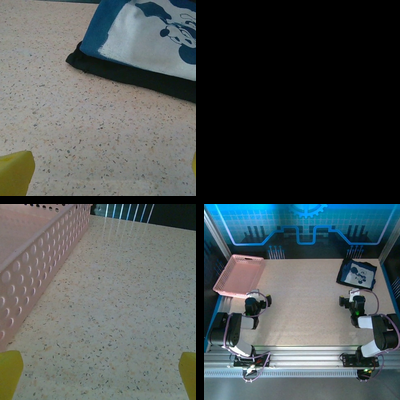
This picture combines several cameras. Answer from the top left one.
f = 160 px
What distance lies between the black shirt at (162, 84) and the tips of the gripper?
It's 142 mm.
